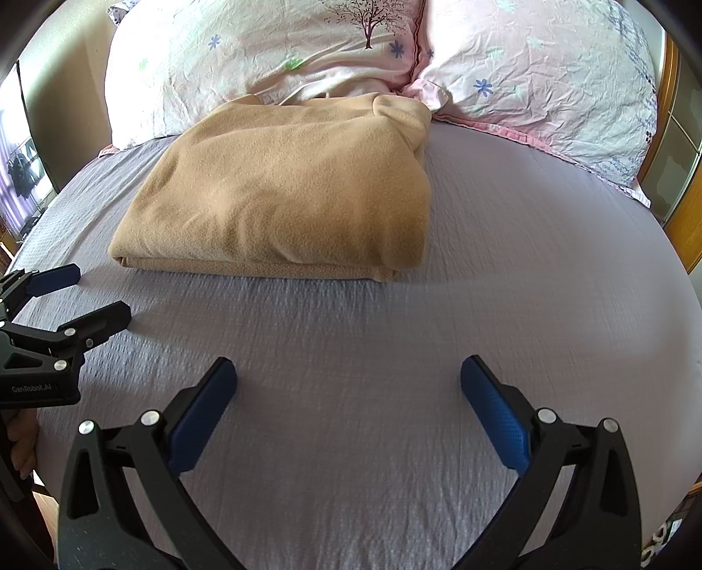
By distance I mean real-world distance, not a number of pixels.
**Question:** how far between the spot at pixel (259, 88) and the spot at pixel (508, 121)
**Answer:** 34.5 cm.

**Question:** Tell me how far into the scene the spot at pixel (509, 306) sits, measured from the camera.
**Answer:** 13.4 cm.

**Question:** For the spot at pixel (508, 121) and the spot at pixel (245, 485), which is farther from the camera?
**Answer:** The spot at pixel (508, 121).

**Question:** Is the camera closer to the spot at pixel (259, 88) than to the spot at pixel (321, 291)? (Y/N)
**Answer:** N.

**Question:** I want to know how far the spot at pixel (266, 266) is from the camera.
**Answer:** 13.6 cm.

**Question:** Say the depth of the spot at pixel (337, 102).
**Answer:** 22.1 cm.

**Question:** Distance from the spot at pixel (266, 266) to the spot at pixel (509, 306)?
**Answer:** 13.6 cm.

